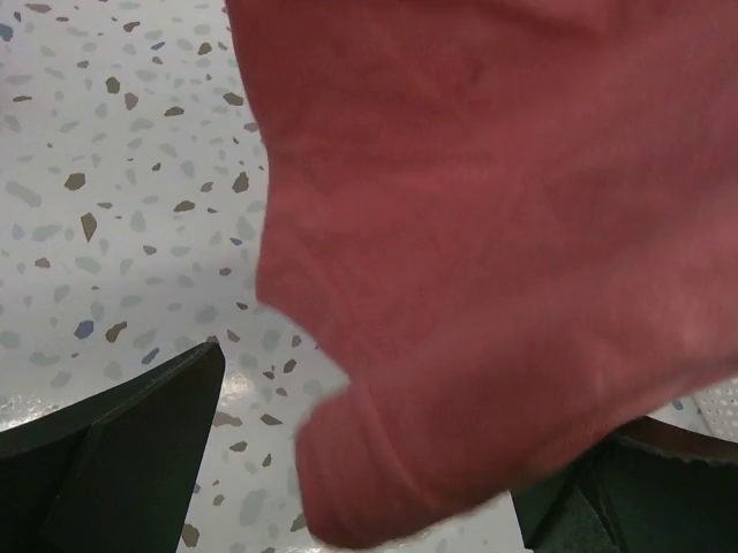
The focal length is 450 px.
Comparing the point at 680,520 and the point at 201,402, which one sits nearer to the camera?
the point at 680,520

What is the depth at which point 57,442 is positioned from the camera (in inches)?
2.81

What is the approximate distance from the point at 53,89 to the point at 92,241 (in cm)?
16.1

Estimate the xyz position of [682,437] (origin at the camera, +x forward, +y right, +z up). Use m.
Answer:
(0.078, 0.054, -0.028)

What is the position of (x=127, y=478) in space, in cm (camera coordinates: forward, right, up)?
(9.0, -5.1, -4.0)

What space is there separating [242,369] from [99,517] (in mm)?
302

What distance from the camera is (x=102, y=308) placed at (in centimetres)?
35.8

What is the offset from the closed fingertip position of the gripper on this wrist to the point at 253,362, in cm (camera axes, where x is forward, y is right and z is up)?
(23.2, -9.6, -4.5)

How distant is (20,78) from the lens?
40.6 cm

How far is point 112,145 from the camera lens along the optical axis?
0.410 metres

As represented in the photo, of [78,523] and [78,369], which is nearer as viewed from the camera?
[78,523]

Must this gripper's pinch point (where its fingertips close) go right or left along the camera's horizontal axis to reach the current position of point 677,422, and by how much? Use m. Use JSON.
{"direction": "right", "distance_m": 0.346}

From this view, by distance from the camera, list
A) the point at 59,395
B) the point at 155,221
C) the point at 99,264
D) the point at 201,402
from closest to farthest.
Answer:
the point at 201,402 < the point at 59,395 < the point at 99,264 < the point at 155,221

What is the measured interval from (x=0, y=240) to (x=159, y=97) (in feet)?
0.635

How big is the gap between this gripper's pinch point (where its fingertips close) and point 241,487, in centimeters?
25.6

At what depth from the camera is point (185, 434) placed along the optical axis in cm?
11.9

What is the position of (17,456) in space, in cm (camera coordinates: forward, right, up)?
(6.3, -5.1, -2.5)

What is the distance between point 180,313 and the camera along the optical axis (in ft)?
1.233

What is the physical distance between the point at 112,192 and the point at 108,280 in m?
0.083

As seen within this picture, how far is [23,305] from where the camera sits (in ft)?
1.120

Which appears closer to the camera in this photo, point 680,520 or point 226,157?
point 680,520

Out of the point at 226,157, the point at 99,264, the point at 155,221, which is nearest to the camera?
the point at 99,264

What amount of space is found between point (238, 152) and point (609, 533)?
448 mm

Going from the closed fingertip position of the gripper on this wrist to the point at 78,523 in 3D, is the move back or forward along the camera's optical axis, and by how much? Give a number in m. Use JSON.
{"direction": "back", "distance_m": 0.073}

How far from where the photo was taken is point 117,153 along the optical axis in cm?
40.9

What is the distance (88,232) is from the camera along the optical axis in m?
0.376

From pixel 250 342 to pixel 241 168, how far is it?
0.576 feet
